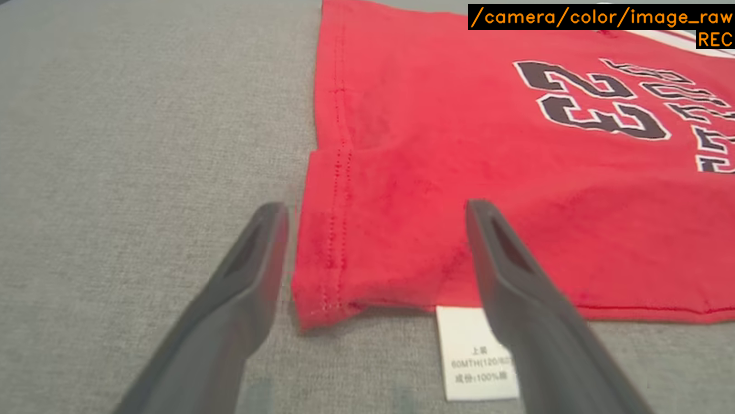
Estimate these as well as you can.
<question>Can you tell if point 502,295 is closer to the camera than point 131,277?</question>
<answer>Yes.</answer>
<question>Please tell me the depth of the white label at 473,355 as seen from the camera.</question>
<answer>160 mm.</answer>
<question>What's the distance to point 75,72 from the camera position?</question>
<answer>261 mm.</answer>
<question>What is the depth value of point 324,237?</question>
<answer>169 mm.</answer>
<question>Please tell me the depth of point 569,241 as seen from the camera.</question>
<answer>193 mm.</answer>
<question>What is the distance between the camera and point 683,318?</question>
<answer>178 mm.</answer>
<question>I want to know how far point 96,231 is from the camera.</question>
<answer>182 mm.</answer>
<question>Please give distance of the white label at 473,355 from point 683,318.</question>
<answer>90 mm.</answer>
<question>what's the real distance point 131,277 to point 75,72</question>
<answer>163 mm.</answer>
